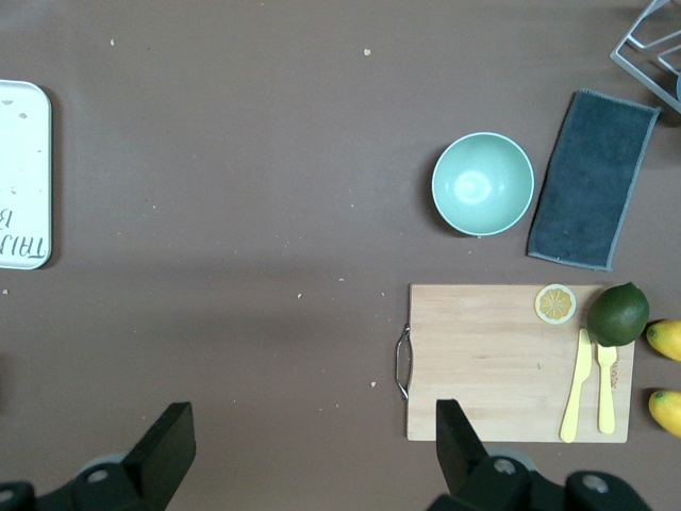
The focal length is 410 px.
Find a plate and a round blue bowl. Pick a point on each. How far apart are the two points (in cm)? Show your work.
Plate: at (25, 103), depth: about 57.7 cm
Round blue bowl: at (483, 176), depth: about 57.3 cm
Gap in the image plane: about 65.4 cm
Depth gap = 57.7 - 57.3 = 0.4 cm
Total distance = sqrt(gap in the image plane^2 + depth gap^2) = sqrt(65.4^2 + 0.4^2) = 65.4 cm
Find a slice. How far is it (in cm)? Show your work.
Pixel: (554, 302)
Edge pixels: (535, 299), (574, 308)
Span in the image = sqrt((574 - 535)^2 + (308 - 299)^2) = 40 px
Physical span: about 5.9 cm
Depth = focal length * physical span / span in the image = 410 * 5.9 / 40 = 60.5 cm
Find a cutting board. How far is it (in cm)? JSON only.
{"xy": [485, 353], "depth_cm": 59.9}
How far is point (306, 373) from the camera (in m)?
0.618
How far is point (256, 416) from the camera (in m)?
0.626
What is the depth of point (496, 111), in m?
0.578
